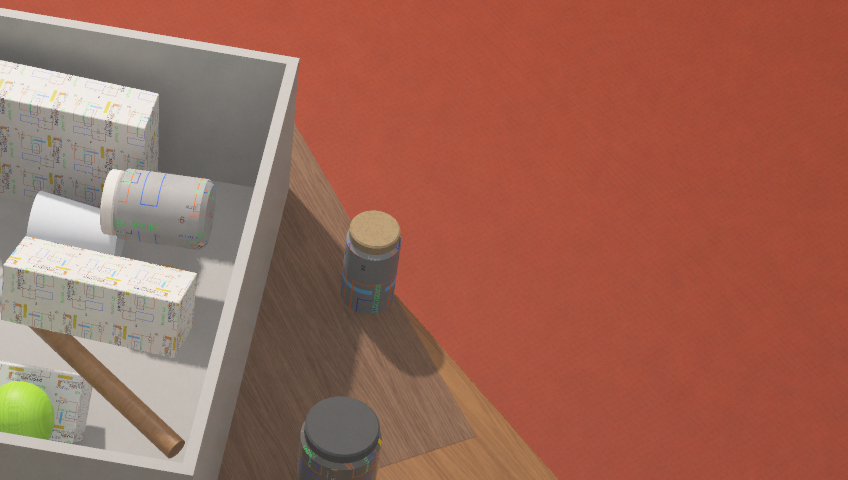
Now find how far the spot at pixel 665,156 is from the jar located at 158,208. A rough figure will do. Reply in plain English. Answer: Straight-line distance, the jar located at 158,208 to the spot at pixel 665,156: 1.4 m.
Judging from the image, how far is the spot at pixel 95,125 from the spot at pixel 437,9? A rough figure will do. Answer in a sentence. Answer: The spot at pixel 95,125 and the spot at pixel 437,9 sit about 1.5 m from each other.
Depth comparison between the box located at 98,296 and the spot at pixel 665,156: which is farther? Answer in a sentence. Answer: Between the spot at pixel 665,156 and the box located at 98,296, the one that lies farther from the camera is the spot at pixel 665,156.
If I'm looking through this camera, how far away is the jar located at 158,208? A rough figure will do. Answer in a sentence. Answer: Along the camera's viewing axis, the jar located at 158,208 is 2.4 m out.
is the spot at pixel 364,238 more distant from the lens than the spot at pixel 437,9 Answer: no
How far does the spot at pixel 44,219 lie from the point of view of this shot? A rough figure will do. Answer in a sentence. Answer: From the viewpoint of this photo, the spot at pixel 44,219 is 2.5 m away.
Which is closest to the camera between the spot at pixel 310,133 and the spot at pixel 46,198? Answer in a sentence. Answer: Looking at the spot at pixel 310,133 and the spot at pixel 46,198, the camera sits closer to the spot at pixel 46,198.
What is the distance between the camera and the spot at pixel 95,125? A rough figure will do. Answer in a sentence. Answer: From where the picture was taken, the spot at pixel 95,125 is about 2.5 m away.
